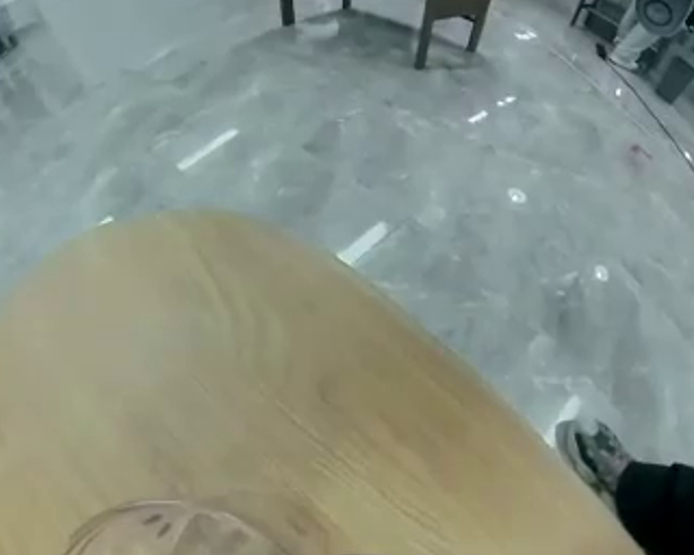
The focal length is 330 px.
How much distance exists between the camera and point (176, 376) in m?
0.154

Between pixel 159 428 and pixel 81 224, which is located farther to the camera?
pixel 81 224

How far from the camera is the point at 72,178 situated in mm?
922

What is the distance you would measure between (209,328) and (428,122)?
1.085 meters

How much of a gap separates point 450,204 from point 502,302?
0.288m

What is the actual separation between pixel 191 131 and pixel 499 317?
1.036 m

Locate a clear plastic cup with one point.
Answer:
[131,553]

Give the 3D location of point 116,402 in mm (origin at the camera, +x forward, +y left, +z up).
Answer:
(143, 126, -60)

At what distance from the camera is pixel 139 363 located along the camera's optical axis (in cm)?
15.6

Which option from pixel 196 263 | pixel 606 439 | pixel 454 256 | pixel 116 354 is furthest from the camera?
pixel 454 256

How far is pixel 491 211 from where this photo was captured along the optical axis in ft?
2.859

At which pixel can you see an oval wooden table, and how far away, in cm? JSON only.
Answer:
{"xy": [217, 350], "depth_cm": 16.4}

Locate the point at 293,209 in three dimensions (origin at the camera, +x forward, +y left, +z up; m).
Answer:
(0.827, 0.127, 0.170)

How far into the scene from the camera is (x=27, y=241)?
78.7 cm

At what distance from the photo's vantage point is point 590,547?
0.388 ft

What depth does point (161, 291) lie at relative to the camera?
0.181m

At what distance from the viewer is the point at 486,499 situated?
13.2 cm

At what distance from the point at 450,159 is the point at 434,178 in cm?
10.8

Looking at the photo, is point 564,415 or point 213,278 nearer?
point 213,278
